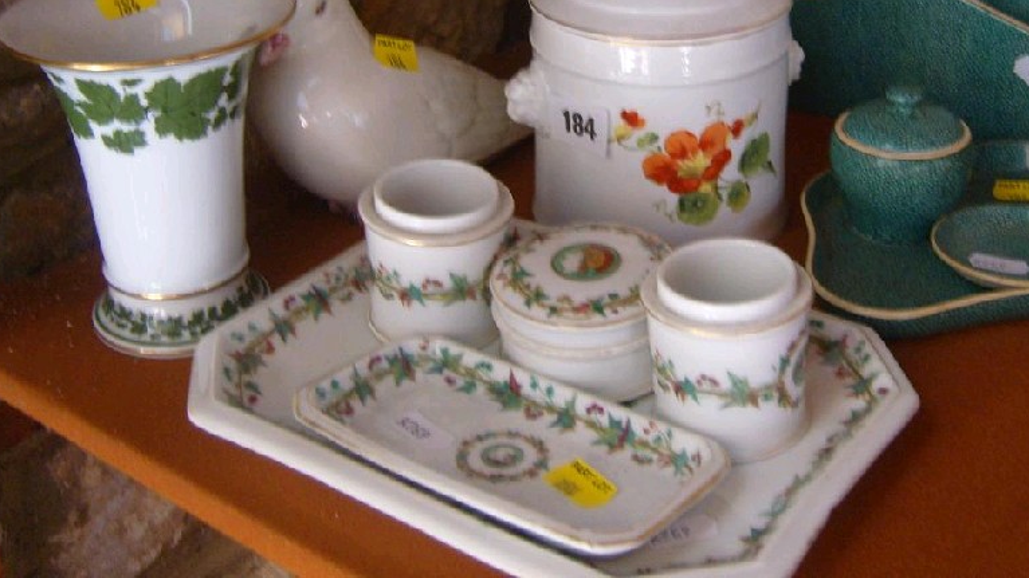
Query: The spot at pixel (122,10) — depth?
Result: Roughly 958 millimetres.
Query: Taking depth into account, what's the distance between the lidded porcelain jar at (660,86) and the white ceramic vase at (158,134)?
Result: Estimated: 246 millimetres.
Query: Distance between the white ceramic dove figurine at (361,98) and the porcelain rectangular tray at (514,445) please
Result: Best guess: 231 millimetres.
